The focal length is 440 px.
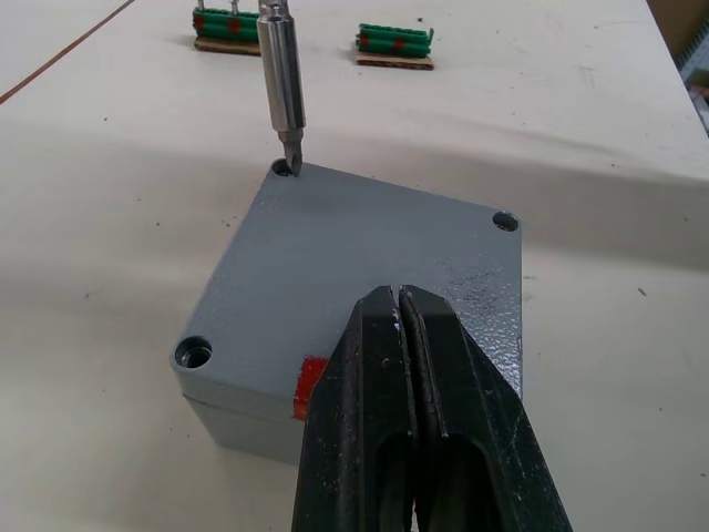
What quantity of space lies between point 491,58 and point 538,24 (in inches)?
3.32

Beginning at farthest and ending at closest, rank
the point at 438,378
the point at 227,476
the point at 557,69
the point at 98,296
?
the point at 557,69 > the point at 98,296 > the point at 227,476 > the point at 438,378

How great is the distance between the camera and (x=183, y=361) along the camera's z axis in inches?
3.67

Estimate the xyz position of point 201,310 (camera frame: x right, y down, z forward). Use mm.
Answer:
(-35, 10, 99)

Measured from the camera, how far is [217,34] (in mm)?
253

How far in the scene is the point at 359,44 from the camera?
0.268m

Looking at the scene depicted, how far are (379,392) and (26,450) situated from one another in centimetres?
11.8

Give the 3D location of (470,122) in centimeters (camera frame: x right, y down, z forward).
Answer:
(6.6, -8.2, 24.8)

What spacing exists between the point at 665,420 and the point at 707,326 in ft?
0.182

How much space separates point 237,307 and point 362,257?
3.4 centimetres

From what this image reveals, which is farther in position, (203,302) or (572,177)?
(572,177)

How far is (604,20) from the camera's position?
0.366 m

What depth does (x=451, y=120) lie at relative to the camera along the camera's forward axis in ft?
0.812

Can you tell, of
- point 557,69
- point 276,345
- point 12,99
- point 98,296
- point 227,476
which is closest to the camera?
point 276,345

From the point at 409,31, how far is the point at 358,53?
35 millimetres

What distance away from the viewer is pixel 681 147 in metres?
0.262

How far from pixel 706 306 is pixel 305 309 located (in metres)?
0.186

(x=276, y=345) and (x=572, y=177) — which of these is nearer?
(x=276, y=345)

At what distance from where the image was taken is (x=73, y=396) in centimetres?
13.2

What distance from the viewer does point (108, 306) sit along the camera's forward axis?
0.152m

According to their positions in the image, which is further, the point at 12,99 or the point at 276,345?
the point at 12,99

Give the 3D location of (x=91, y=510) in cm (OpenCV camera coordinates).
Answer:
(-7.1, 6.6, 11.6)

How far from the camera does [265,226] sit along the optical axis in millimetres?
116
